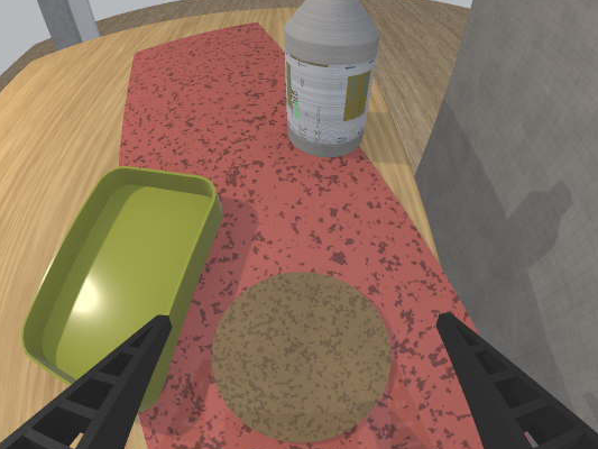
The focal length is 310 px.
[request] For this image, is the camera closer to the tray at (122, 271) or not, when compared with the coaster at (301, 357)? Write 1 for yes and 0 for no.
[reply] 0
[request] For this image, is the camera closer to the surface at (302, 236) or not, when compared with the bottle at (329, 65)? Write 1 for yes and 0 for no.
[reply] 0
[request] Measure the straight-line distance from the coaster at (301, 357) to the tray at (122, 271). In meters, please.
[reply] The distance is about 0.134 m.
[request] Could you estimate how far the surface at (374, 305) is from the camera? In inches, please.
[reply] It's about 7.1 in away.
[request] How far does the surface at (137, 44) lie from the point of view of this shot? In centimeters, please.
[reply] Its depth is about 42.3 cm.
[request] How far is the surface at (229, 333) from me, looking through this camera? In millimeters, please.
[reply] It's roughly 168 mm from the lens.
